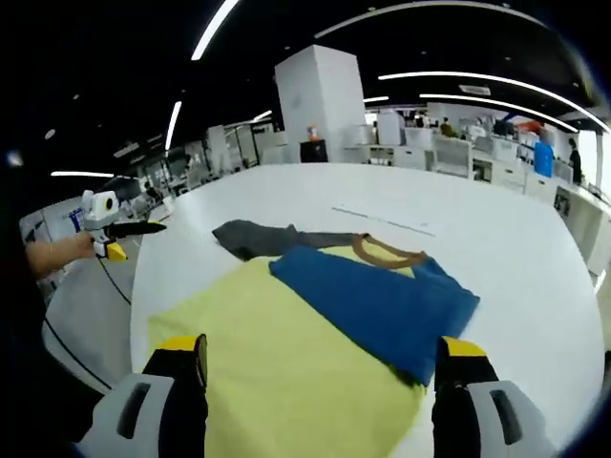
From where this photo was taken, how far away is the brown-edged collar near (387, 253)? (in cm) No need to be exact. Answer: 33 centimeters
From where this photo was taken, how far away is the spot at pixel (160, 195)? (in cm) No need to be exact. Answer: 402 centimeters
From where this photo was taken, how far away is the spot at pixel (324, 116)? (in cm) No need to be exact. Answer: 247 centimeters
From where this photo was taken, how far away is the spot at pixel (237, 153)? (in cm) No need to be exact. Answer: 505 centimeters
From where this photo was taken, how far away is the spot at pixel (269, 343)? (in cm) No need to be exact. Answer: 21 centimeters
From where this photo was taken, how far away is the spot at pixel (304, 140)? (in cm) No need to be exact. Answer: 291 centimeters
